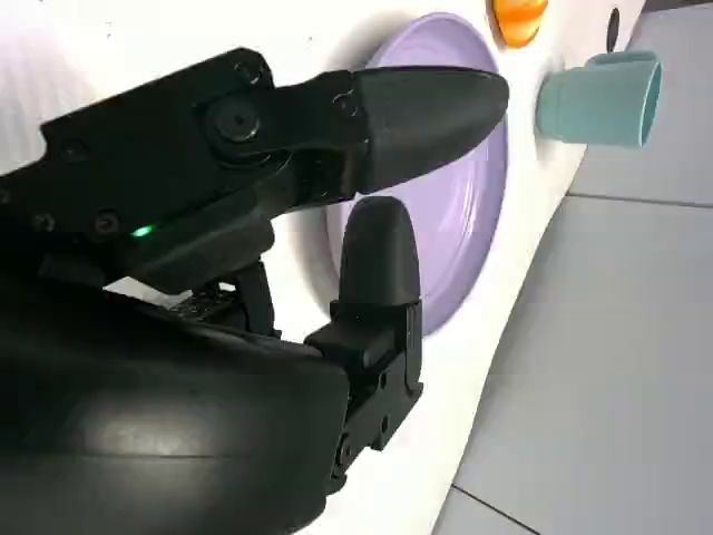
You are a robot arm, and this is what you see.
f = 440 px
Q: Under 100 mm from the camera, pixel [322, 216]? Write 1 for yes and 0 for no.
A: 0
